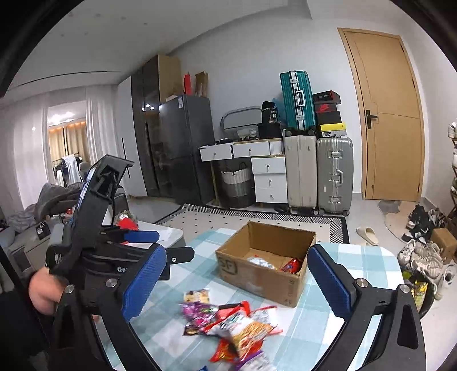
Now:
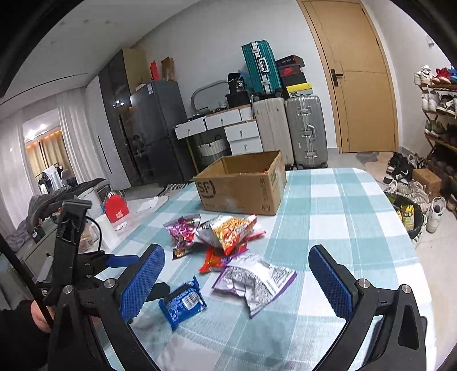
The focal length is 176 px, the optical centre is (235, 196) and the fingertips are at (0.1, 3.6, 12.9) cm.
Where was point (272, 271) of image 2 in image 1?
out of view
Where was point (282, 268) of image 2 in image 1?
out of view
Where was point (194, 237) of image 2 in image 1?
[209, 331]
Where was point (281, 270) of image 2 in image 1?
out of view
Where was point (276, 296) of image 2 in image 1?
out of view
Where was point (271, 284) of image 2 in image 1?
out of view
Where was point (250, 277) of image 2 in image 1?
out of view
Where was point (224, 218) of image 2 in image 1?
[244, 322]
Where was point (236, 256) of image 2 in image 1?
[249, 359]
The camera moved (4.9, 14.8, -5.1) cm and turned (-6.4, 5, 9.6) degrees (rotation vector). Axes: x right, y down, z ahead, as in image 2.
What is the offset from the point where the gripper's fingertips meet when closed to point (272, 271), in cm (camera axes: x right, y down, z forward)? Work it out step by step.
Same point in image 1: out of view, so can't triangulate
Depth ≈ 23.6 cm
Right of the camera ≈ 5.4 cm
Down from the camera ≈ 11.0 cm
From the fingertips = (right, down, depth) − fingertips = (5.4, 11.0, 23.6) − (0.1, 3.6, 12.9) = (5.3, 7.4, 10.7) cm
Between the fingers? no
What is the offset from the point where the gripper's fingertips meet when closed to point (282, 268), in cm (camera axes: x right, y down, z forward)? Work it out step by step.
Same point in image 1: out of view, so can't triangulate
Depth ≈ 24.6 cm
Right of the camera ≈ 7.2 cm
Down from the camera ≈ 10.9 cm
From the fingertips = (right, down, depth) − fingertips = (7.2, 10.9, 24.6) − (0.1, 3.6, 12.9) = (7.1, 7.3, 11.7) cm
Between the fingers? no
